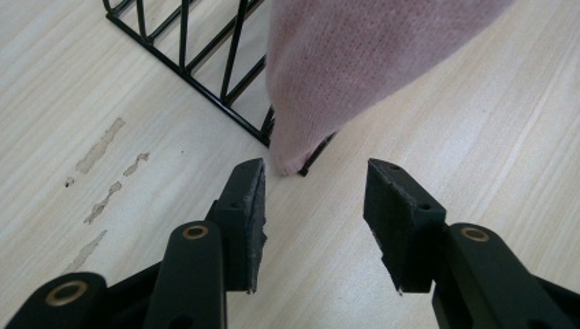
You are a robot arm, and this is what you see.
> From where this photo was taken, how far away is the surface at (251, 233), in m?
about 0.077 m
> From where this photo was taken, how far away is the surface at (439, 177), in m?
about 0.183 m
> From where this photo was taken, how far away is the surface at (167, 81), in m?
about 0.186 m
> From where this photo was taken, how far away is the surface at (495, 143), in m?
about 0.187 m
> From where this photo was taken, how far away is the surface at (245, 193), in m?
about 0.082 m
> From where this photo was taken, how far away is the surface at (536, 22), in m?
about 0.202 m
